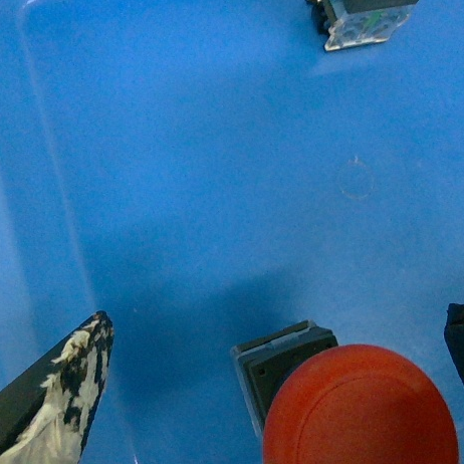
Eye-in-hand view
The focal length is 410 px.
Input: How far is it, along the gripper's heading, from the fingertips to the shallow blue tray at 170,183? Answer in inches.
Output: The forward offset of the shallow blue tray at 170,183 from the gripper's fingertips along the gripper's pointing direction is 2.6 inches.
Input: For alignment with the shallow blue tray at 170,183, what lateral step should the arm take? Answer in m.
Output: The TCP must translate sideways to align with the shallow blue tray at 170,183, by 0.038 meters to the left.
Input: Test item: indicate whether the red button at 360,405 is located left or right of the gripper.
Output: Measured against the claw, the red button at 360,405 lies right.
